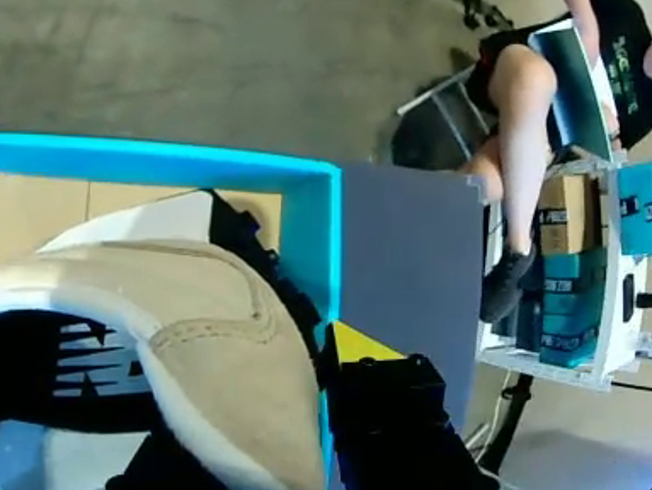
[request] I'm wondering how far the teal shoebox @ (x=102, y=159) is from the surface at (x=160, y=147).
[reply] 0.057 m.
[request] I'm wondering how far the surface at (x=388, y=67) is from the surface at (x=540, y=257).
[reply] 1.000 m.
[request] I'm wondering how far the surface at (x=99, y=58) is from the surface at (x=271, y=184).
[reply] 1.104 m.
